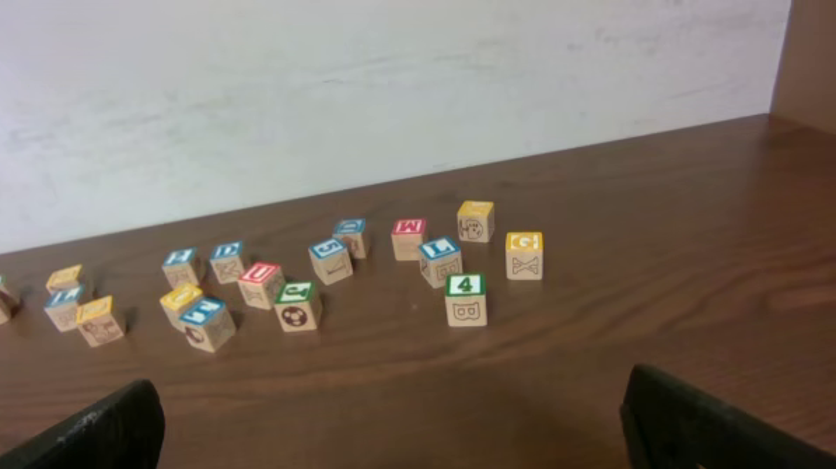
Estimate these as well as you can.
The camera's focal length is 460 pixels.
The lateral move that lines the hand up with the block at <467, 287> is 6.2 centimeters right.
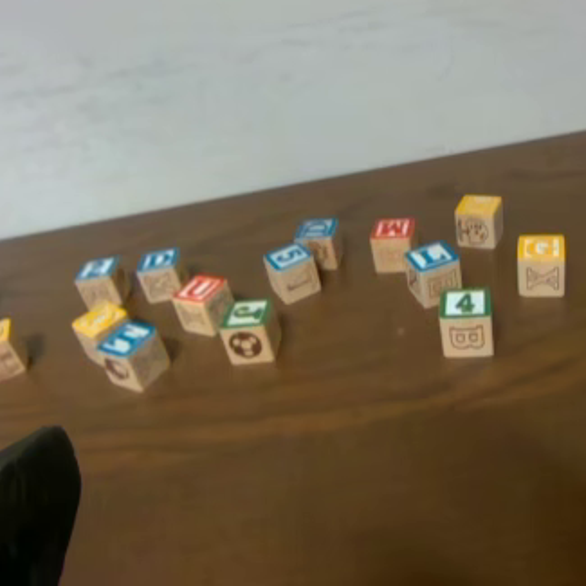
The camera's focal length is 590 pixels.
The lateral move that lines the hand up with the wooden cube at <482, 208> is 8.9 centimeters right.
